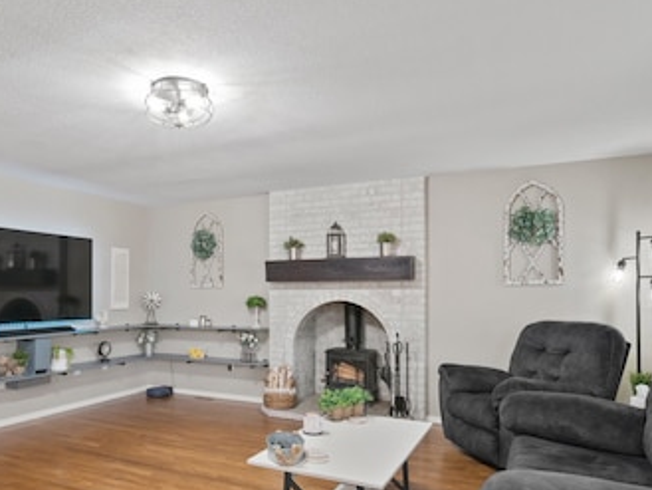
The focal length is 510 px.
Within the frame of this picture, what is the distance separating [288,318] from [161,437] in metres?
2.01

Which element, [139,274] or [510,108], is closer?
[510,108]

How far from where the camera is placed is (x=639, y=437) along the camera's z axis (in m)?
2.78

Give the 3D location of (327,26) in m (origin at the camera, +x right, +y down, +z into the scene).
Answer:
(-0.02, -0.91, 2.31)

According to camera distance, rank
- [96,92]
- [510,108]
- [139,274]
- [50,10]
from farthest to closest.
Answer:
[139,274]
[510,108]
[96,92]
[50,10]

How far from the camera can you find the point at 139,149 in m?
3.91

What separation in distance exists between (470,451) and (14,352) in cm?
412

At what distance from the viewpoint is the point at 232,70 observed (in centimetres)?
265

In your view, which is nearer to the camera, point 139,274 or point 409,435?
point 409,435

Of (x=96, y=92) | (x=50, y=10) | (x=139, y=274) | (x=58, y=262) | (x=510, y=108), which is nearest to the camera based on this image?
(x=50, y=10)

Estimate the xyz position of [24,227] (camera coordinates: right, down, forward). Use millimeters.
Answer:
(-3001, -177, 4684)

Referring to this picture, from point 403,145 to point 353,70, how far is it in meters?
1.54

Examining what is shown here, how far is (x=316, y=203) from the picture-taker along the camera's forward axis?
571 centimetres

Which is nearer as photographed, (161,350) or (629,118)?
(629,118)

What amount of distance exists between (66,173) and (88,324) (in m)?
1.79

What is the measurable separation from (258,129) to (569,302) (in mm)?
3171

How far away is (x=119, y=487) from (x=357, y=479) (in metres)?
1.79

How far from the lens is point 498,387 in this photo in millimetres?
3744

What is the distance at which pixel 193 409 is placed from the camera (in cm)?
530

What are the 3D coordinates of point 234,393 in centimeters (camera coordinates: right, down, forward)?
(-114, 184, 599)

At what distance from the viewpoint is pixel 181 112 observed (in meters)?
2.70

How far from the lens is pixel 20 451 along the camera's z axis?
11.9 feet

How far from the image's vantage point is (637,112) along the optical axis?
369cm
